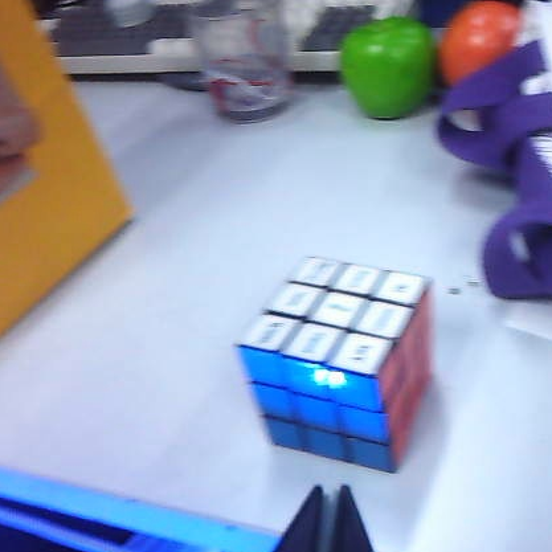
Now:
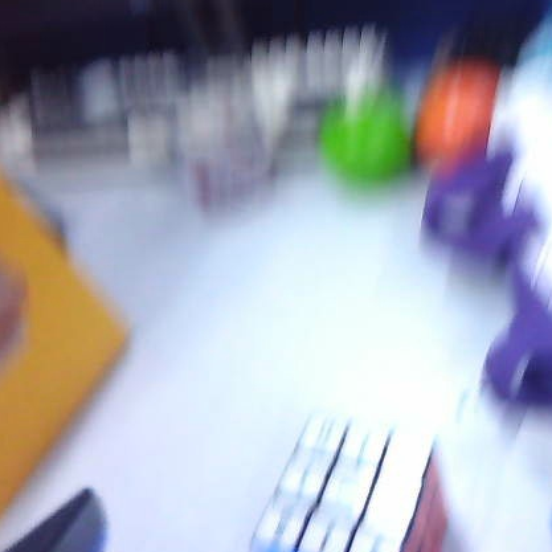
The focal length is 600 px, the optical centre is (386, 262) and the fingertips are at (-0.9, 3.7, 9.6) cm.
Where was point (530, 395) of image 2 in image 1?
[529, 269]
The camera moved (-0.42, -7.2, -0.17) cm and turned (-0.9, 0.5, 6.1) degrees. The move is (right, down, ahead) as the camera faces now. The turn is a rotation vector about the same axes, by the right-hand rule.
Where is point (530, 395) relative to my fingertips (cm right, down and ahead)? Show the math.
Same point in image 1: (529, 269)
Lens distortion: small
Without the rotation = (529, 269) rotated by (0.9, -0.5, -6.1) degrees = (523, 245)
Shift in y = 245 - 395 = -150 px
Pixels from centre = 245 - 262 = -17 px
Depth = (focal length · move down - pixels from centre · move ahead) / shift = (600 · (-7.2) - (-17) · (-0.17)) / (-150) = (-4320 - 2.89) / (-150) = -4322.89 / (-150) = 28.8 cm
Right of the camera = (x - centre x) · depth / focal length = (530 - 386) · 28.8 / 600 = 6.9 cm
Down from the camera = (y - centre y) · depth / focal length = (395 - 262) · 28.8 / 600 = 6.4 cm
Offset = (right, down, depth) - fingertips = (6.9, 6.4, 28.8) - (-0.9, 3.7, 9.6) = (7.8, 2.7, 19.2) cm
Is that point where the fingertips would close? no
